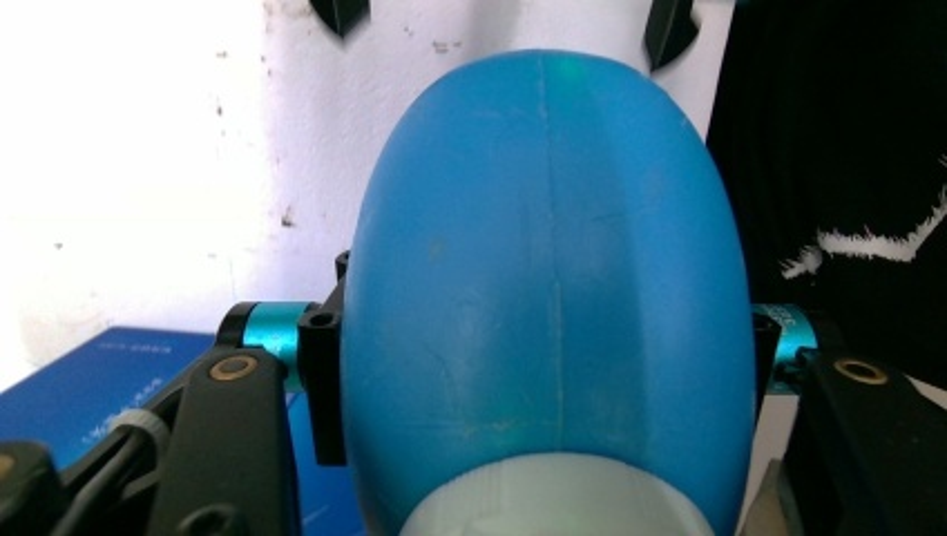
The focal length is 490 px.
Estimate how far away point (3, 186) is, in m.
0.30
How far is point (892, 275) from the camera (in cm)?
32.2
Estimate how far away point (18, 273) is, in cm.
32.1
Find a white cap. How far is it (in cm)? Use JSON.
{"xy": [559, 508], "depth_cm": 5.4}
